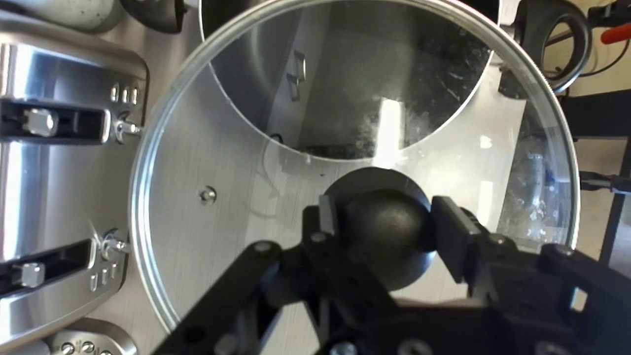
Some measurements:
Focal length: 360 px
Prompt: In this photo, does the spot at pixel 115,318 lie less than 20 centimetres from the point the shot was taken from?
Response: no

Prompt: What is the Euclidean distance between the spot at pixel 332,222 and the spot at pixel 459,279 in centimetres? Just the number.
Response: 5.4

Prompt: Could you estimate how far the spot at pixel 459,279 is from the camera in centimetres? Just the number.
Response: 13.9

Prompt: Work out whether the spot at pixel 70,25 or the spot at pixel 471,159 is the more distant one.
Response: spot at pixel 70,25

Prompt: I'd like the distance from the camera to the spot at pixel 445,218. I need it in centimetres. Just the number.
Response: 15.0

Prompt: Tell me how far it is between the spot at pixel 157,169 and the spot at pixel 70,25. I need it in centimetres. Just the number.
Response: 25.8

Prompt: What is the depth value of the spot at pixel 332,222 in centimetres? Just the number.
Response: 13.7

